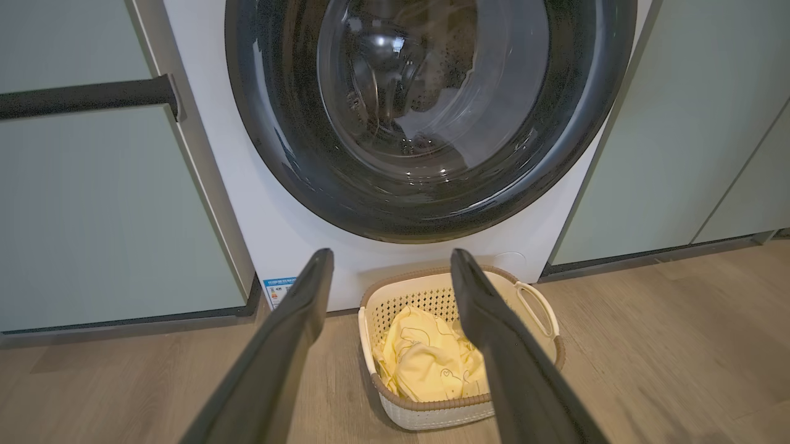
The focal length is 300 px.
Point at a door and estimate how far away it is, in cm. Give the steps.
Position in the image: (297, 155)
Opposite edges: (242, 121), (603, 121)
Span in the image = 603 - 242 = 361 px
Physical span: about 46.8 cm
Distance = focal length * physical span / span in the image = 300 * 46.8 / 361 = 38.9 cm
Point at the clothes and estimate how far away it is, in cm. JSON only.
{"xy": [426, 361], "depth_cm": 46.6}
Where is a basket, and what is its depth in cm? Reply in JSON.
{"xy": [432, 416], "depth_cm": 41.6}
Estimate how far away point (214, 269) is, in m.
0.520
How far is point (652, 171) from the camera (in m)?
0.555
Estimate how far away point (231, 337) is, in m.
0.641
